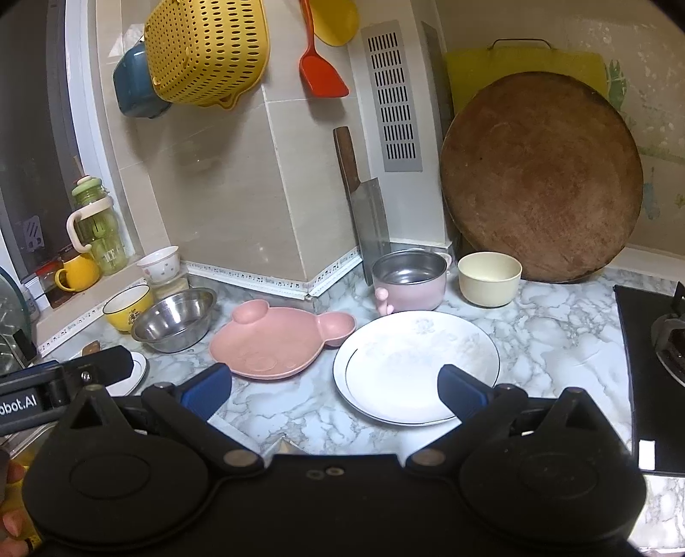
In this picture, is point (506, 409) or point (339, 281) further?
point (339, 281)

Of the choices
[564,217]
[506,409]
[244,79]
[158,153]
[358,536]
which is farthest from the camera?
[158,153]

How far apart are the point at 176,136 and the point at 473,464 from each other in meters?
0.679

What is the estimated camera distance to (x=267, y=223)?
0.492 metres

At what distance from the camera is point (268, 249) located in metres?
0.524

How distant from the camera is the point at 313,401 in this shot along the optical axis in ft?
1.258

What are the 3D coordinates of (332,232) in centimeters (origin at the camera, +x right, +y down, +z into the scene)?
(-0.7, -10.2, 53.9)

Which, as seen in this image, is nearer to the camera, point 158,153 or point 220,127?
point 220,127

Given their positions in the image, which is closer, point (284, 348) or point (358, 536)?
point (358, 536)

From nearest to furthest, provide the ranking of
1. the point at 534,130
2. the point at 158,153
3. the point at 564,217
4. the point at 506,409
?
the point at 506,409 → the point at 534,130 → the point at 564,217 → the point at 158,153

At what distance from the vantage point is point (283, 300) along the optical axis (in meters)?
0.543

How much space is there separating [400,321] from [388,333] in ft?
0.081

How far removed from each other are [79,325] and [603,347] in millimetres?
1028

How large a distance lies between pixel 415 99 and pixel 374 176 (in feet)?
0.598

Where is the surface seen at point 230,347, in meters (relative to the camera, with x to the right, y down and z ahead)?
(-0.172, 0.091, 0.494)

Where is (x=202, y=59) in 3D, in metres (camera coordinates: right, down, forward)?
(-0.163, -0.282, 0.287)

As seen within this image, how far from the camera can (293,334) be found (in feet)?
1.648

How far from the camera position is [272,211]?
0.474m

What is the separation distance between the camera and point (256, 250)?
21.40 inches

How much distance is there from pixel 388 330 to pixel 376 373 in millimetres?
71

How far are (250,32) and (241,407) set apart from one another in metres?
0.489

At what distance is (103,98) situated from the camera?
0.509 metres

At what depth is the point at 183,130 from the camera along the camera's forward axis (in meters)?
0.503
